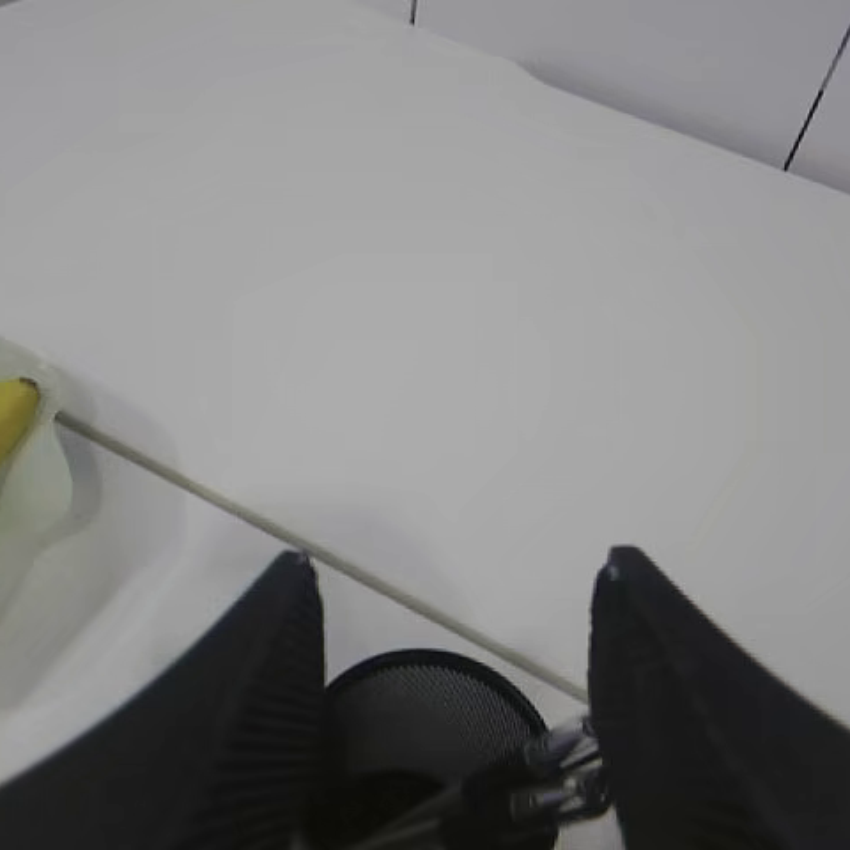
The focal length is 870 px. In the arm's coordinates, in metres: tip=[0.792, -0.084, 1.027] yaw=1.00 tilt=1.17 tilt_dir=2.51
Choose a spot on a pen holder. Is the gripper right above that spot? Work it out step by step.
Pen holder: at (425, 710)
Where the gripper would land: below the image
Offset right in the image ≈ 0.020 m
Offset up in the image ≈ 0.063 m
Image right, in the arm's axes = (cos(yaw), sin(yaw)) = (cos(1.00), sin(1.00)) = (0.540, 0.841)
Image up, in the arm's axes = (-sin(yaw), cos(yaw)) = (-0.841, 0.540)
Move = offset right · image right + offset up · image up = 0.020 · (0.540, 0.841) + 0.063 · (-0.841, 0.540) = (-0.042, 0.051) m
Goal = tip + move = (0.792, -0.084) + (-0.042, 0.051) = (0.750, -0.033) m
Length of the move = √((-0.042)² + 0.051²) = 0.066 m
Lined up (within 0.02 m)? 0.066 ≥ 0.02, so no
